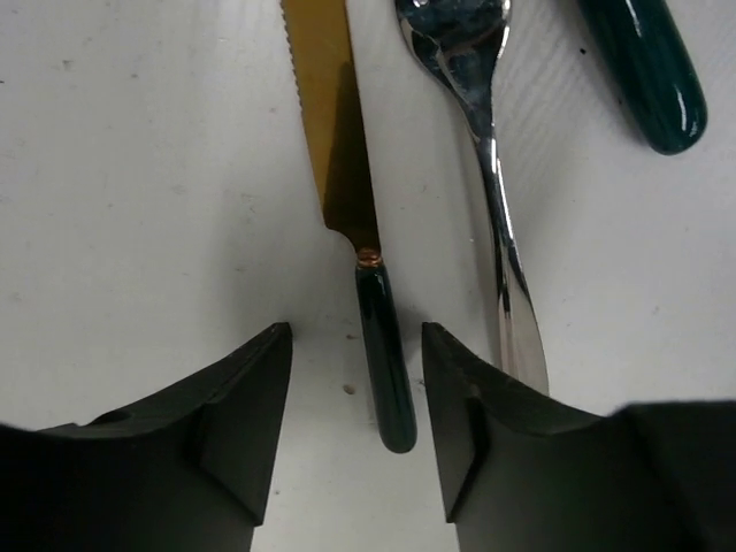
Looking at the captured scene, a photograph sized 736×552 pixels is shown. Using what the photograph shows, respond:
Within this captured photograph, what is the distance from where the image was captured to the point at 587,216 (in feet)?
0.425

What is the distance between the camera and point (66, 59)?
103 mm

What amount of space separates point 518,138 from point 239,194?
76 millimetres

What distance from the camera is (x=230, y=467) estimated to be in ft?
0.284

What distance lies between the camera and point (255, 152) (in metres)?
0.116

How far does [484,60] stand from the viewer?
0.105m

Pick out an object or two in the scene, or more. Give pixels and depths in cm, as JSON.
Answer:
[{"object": "gold knife", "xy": [334, 150], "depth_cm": 11.7}]

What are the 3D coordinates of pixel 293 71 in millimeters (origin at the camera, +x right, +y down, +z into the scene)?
(-18, -50, 106)

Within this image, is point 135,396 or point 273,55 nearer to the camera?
point 273,55

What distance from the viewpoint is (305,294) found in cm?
14.1

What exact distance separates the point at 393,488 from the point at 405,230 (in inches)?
4.89

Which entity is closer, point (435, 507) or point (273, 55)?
point (273, 55)

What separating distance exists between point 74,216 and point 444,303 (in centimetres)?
11.1

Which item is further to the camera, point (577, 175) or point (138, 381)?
point (138, 381)

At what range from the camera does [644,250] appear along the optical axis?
13.6 centimetres

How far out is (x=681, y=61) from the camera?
0.103 meters

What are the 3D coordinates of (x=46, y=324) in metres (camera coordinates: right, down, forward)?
(-0.105, 0.014, 0.144)

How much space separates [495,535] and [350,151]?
3.58 inches
